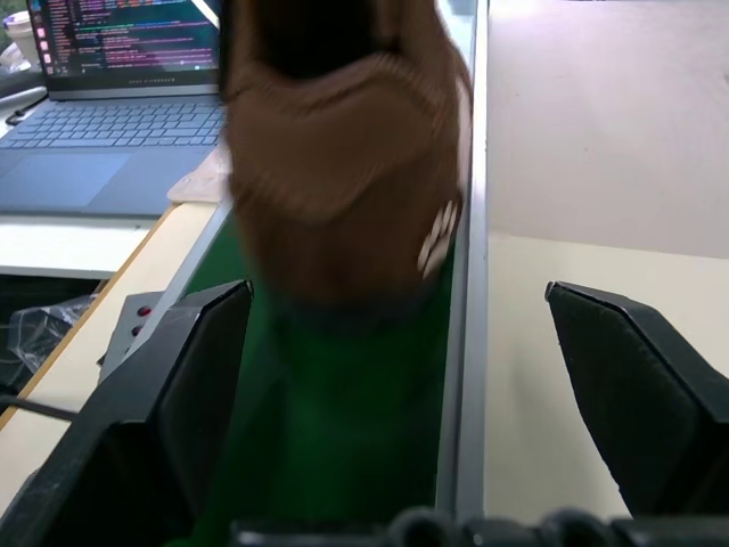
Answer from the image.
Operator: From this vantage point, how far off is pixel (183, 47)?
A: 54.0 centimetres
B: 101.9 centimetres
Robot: A
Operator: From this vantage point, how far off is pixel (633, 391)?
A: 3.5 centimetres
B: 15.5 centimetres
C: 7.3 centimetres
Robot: C
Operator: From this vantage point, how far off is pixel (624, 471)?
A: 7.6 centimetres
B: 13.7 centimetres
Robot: A
